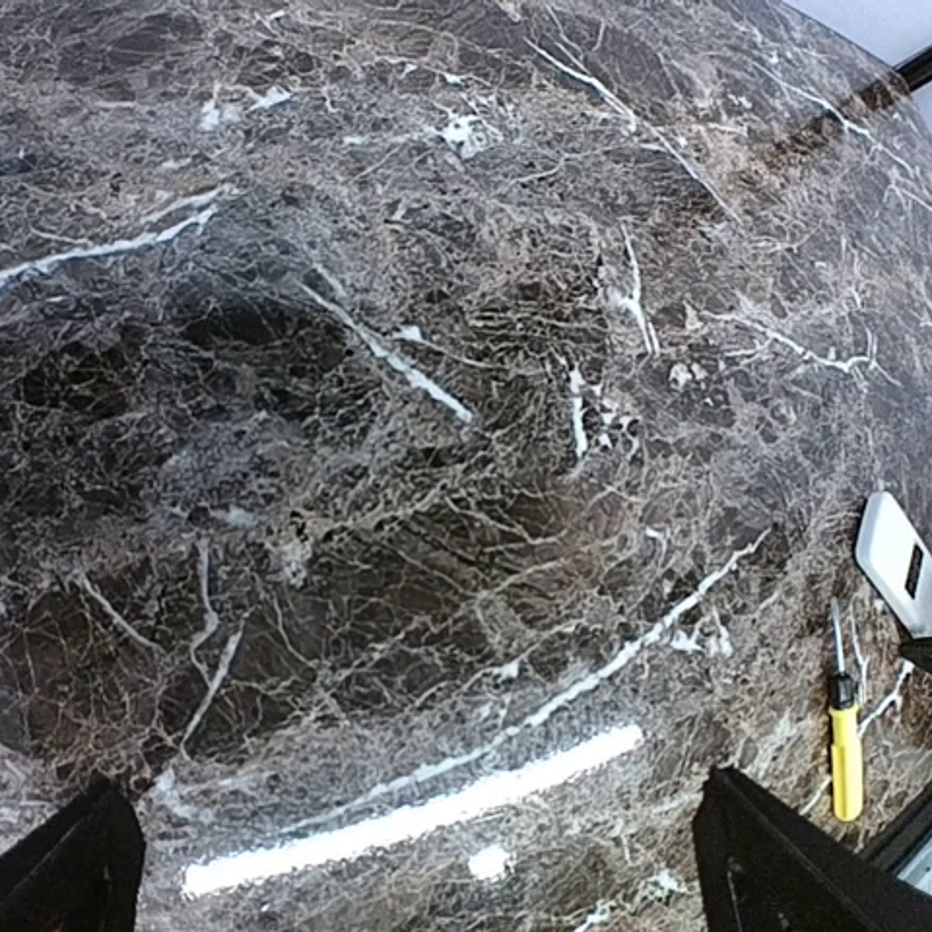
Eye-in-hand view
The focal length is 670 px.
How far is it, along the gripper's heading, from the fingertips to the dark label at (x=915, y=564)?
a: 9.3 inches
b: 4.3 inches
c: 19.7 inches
a: 9.3 inches

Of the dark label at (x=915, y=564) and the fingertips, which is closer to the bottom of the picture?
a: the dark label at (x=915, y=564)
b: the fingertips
b: the fingertips

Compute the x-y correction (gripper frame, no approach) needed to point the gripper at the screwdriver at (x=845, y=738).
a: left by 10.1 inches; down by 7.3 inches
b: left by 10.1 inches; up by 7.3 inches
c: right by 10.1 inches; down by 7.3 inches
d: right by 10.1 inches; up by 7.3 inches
c: right by 10.1 inches; down by 7.3 inches

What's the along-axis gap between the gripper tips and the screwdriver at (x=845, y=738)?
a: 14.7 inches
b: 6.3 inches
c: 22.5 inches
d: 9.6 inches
b: 6.3 inches

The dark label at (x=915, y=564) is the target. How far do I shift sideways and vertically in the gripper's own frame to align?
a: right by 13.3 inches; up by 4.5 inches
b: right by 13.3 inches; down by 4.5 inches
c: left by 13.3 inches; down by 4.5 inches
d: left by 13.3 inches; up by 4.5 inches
b: right by 13.3 inches; down by 4.5 inches

